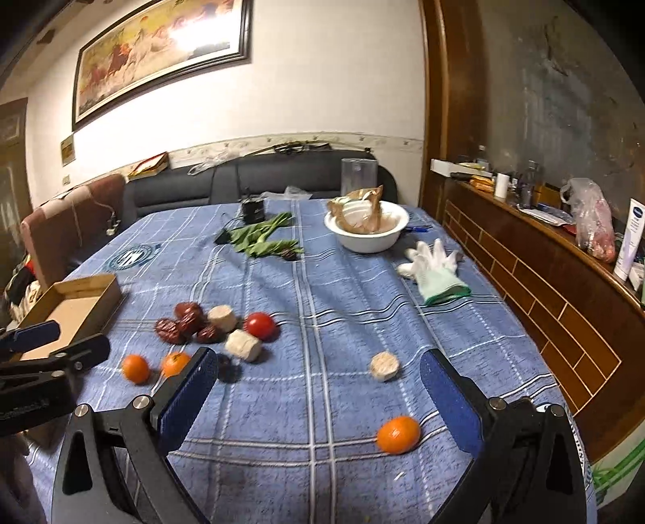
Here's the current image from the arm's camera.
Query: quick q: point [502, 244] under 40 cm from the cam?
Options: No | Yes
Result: No
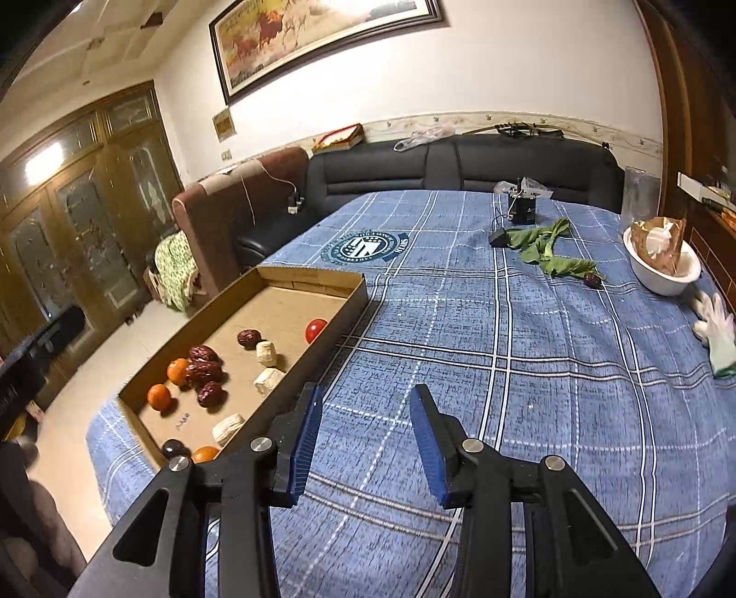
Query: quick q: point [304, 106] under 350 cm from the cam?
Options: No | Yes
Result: Yes
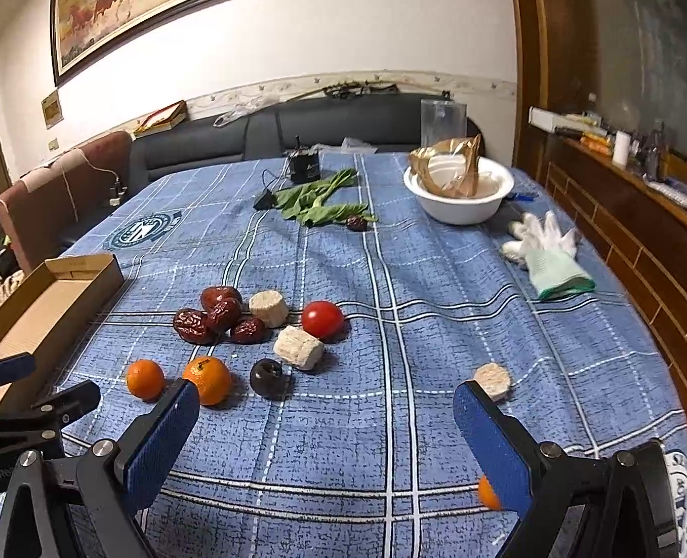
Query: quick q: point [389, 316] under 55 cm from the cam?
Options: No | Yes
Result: Yes
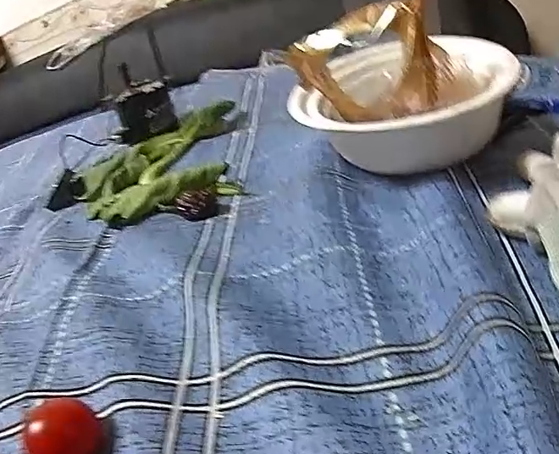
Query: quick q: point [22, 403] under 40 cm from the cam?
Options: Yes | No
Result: Yes
